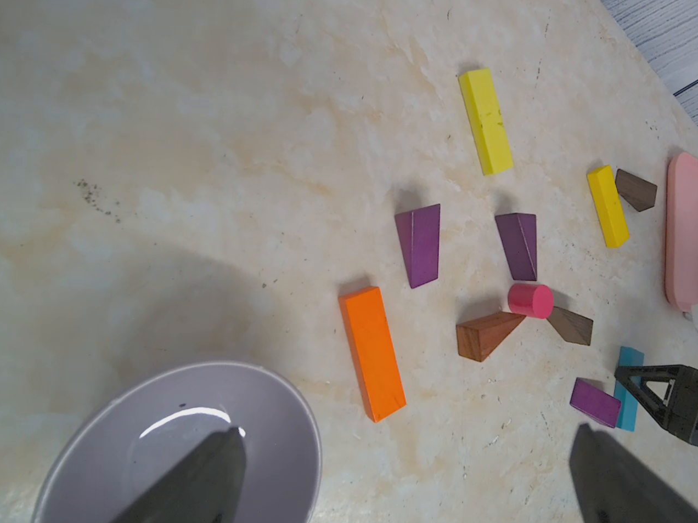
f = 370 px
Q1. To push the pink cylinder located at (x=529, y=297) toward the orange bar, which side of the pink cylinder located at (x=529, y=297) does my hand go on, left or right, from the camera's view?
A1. right

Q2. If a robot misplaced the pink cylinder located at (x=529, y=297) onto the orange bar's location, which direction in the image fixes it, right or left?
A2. right

